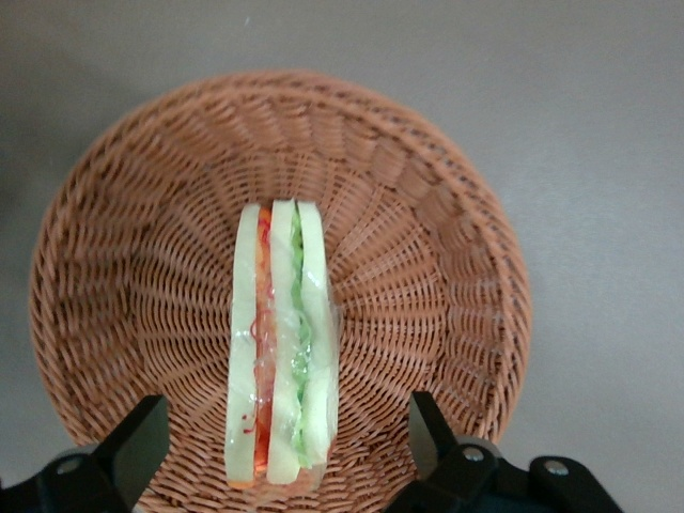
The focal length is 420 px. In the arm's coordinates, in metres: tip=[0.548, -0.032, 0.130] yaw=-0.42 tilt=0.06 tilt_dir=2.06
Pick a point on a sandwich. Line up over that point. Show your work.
Sandwich: at (283, 347)
Where the gripper would land: (323, 358)
Offset right in the picture ≈ -0.019 m
Offset up in the picture ≈ 0.007 m
Picture right, in the arm's axes = (cos(yaw), sin(yaw)) = (cos(-0.42), sin(-0.42)) = (0.913, -0.408)
Picture up, in the arm's axes = (-sin(yaw), cos(yaw)) = (0.408, 0.913)
Move = offset right * picture right + offset up * picture up = -0.019 * (0.913, -0.408) + 0.007 * (0.408, 0.913) = (-0.014, 0.014) m
Goal = tip + move = (0.548, -0.032) + (-0.014, 0.014) = (0.534, -0.018) m
Length of the move = sqrt((-0.014)^2 + 0.014^2) = 0.01980 m
Lined up already (within 0.02 m)? 0.01980 < 0.02, so yes
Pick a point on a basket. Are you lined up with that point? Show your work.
Basket: at (128, 267)
Where the gripper would land: (323, 358)
Offset right in the picture ≈ -0.139 m
Offset up in the picture ≈ 0.034 m
Picture right, in the arm's axes = (cos(yaw), sin(yaw)) = (cos(-0.42), sin(-0.42)) = (0.913, -0.408)
Picture up, in the arm's axes = (-sin(yaw), cos(yaw)) = (0.408, 0.913)
Move = offset right * picture right + offset up * picture up = -0.139 * (0.913, -0.408) + 0.034 * (0.408, 0.913) = (-0.113, 0.088) m
Goal = tip + move = (0.548, -0.032) + (-0.113, 0.088) = (0.435, 0.056) m
Length of the move = sqrt((-0.113)^2 + 0.088^2) = 0.143 m
Lined up (within 0.02 m)? 0.143 >= 0.02, so no
